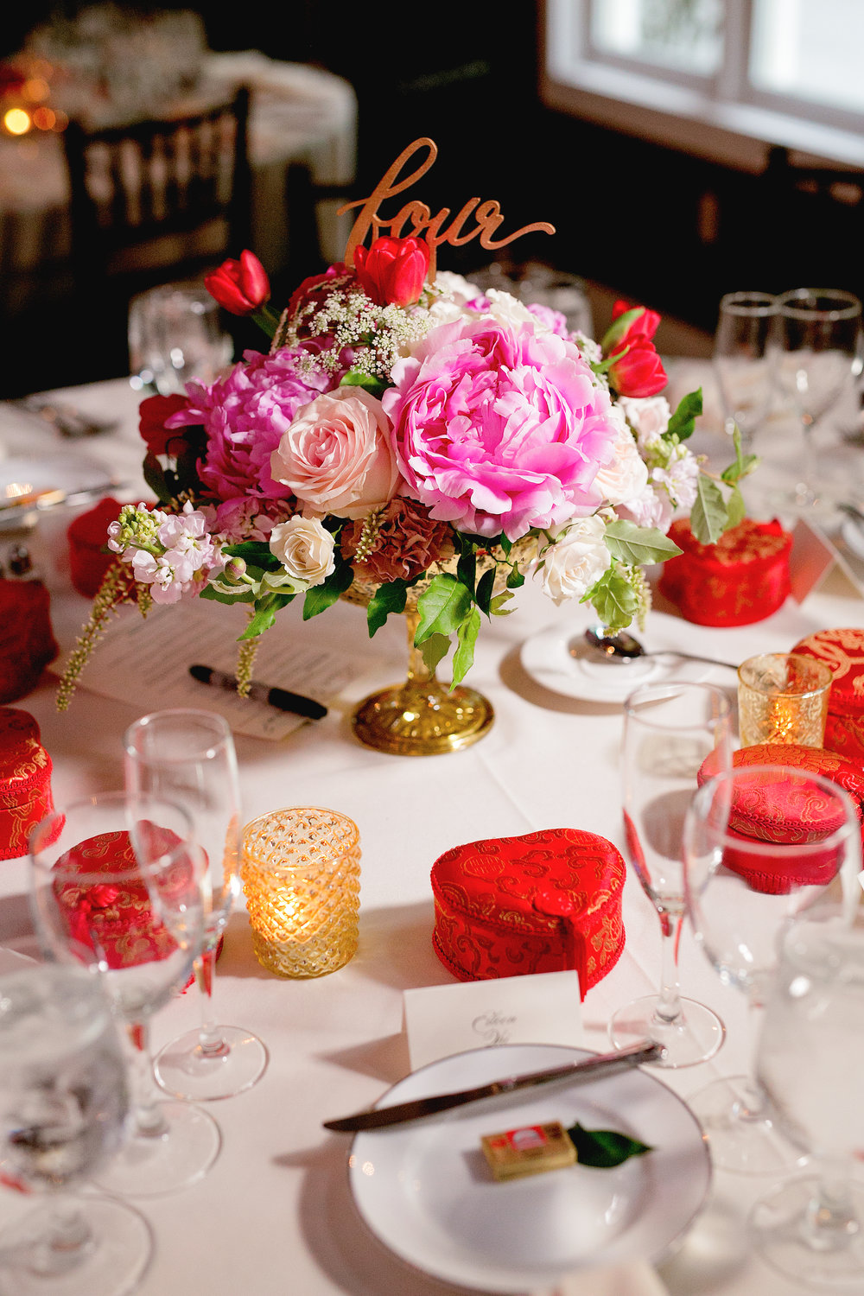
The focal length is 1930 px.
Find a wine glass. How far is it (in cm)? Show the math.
Position in the image: (131, 951)
Edge pixels: (104, 796), (170, 1189)
Size in the image = √((170 − 104)² + (1189 − 796)²) = 399 px
Actual size ≈ 18.5 cm
Depth = focal length × actual size ÷ size in the image = 1930 × 18.5 ÷ 399 = 89.5 cm
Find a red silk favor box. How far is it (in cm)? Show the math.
Position in the image: (530, 906)
Edge pixels: (436, 914), (620, 898)
Size in the image = √((620 − 436)² + (914 − 898)²) = 185 px
Actual size ≈ 9.6 cm
Depth = focal length × actual size ÷ size in the image = 1930 × 9.6 ÷ 185 = 100.2 cm
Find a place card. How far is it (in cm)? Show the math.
Position in the image: (492, 1015)
Edge pixels: (406, 1026), (581, 1003)
Size in the image = √((581 − 406)² + (1026 − 1003)²) = 177 px
Actual size ≈ 8.8 cm
Depth = focal length × actual size ÷ size in the image = 1930 × 8.8 ÷ 177 = 96.0 cm
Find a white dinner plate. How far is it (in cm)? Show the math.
Position in the image: (594, 673)
Edge pixels: (521, 658), (703, 678)
Size in the image = √((703 − 521)² + (678 − 658)²) = 183 px
Actual size ≈ 12.4 cm
Depth = focal length × actual size ÷ size in the image = 1930 × 12.4 ÷ 183 = 130.8 cm
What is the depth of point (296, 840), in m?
1.044
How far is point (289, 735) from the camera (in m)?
1.248
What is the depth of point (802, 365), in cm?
152.1
